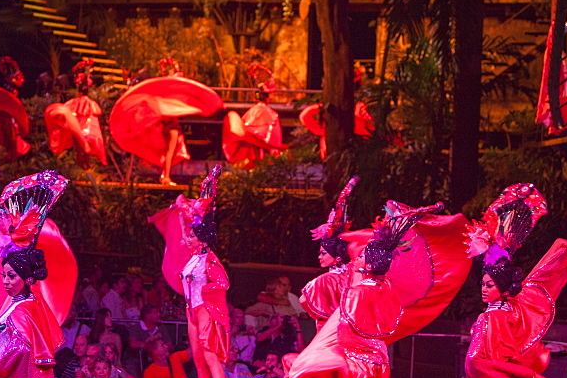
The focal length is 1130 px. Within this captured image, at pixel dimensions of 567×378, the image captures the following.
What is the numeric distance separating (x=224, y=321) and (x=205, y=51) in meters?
16.0

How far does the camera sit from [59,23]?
971 inches

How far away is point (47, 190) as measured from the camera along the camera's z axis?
5.82 meters

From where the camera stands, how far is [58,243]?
20.9 ft

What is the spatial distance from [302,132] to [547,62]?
15182 mm

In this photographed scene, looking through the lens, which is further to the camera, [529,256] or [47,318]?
[529,256]

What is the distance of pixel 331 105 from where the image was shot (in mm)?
14742

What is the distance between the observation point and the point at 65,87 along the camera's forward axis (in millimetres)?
20854

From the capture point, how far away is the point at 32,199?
5.72 m

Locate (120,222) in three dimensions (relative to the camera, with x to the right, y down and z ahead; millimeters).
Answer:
(-2468, 506, 16954)

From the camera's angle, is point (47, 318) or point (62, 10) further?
point (62, 10)

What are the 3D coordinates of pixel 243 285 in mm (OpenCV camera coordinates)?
(-493, 1189, 13843)

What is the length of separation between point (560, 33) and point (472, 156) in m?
7.82

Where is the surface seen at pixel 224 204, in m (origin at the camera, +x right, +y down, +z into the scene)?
(-0.89, 0.23, 16.95)

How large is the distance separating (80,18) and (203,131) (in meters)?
4.64

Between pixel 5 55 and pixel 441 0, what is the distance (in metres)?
12.6

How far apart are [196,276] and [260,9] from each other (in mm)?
15804

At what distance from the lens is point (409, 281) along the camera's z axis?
7.90m

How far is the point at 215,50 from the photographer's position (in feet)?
80.5

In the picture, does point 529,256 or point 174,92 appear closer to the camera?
point 529,256

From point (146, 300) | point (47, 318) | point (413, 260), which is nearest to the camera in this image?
point (47, 318)

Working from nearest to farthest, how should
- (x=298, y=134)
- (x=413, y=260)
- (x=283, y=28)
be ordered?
(x=413, y=260) → (x=298, y=134) → (x=283, y=28)

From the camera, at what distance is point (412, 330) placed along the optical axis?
811cm
